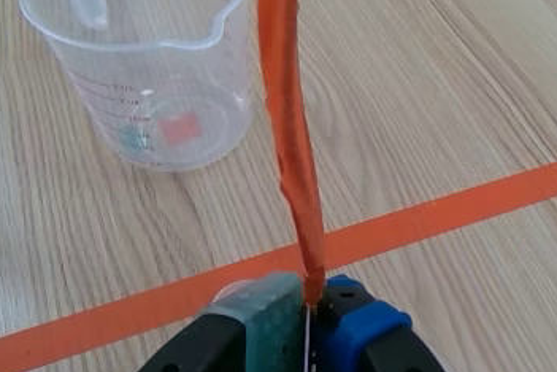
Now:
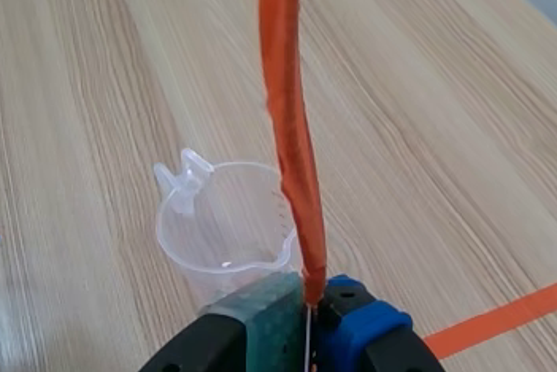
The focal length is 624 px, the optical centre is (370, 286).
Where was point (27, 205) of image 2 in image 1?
out of view
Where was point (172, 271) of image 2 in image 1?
[70, 99]
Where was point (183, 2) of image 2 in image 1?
out of view
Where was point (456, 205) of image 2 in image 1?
[470, 45]
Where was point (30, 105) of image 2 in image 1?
out of view
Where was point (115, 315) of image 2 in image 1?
out of view
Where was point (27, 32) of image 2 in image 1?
out of view
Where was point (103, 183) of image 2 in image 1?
out of view
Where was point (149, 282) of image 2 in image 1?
[36, 111]
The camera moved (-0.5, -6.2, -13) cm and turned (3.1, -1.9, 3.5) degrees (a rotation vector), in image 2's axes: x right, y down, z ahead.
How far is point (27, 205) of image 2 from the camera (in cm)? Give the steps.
Same point in image 1: out of view, so can't triangulate
Depth ≈ 51.8 cm
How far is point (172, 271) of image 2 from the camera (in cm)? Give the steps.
Same point in image 1: (70, 99)
Lens distortion: small
Without the rotation = (70, 99) rotated by (-3.1, 1.9, -3.5) degrees = (89, 155)
Parallax in y = 155 − 271 = -116 px
Pixels from centre = 155 − 286 = -131 px
Depth = (focal length × move down − pixels from centre × move ahead) ÷ parallax = (624 × (-6.2) − (-131) × (-13)) ÷ (-116) = (-3868.8 − 1703) ÷ (-116) = -5571.8 ÷ (-116) = 48.0 cm
